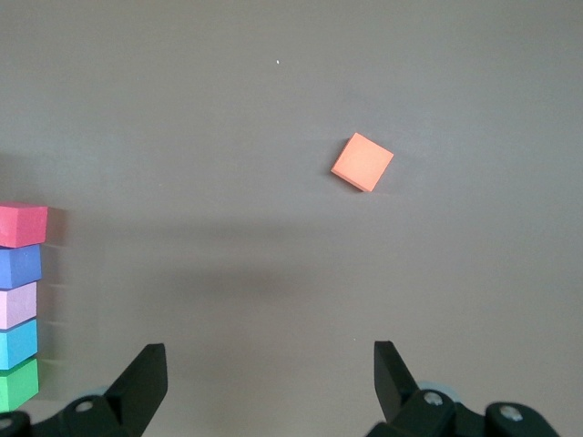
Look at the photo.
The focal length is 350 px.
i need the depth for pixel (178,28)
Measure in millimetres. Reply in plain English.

Judging by eye, pixel (178,28) is 539 mm from the camera.

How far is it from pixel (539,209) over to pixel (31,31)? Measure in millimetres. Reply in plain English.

The actual distance between pixel (539,209) and pixel (31,31) is close to 838 mm.

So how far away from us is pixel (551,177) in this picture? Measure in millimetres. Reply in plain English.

The photo places pixel (551,177) at a depth of 529 mm.

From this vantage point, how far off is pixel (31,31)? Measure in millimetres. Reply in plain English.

Seen from the camera, pixel (31,31) lies at a depth of 551 mm.

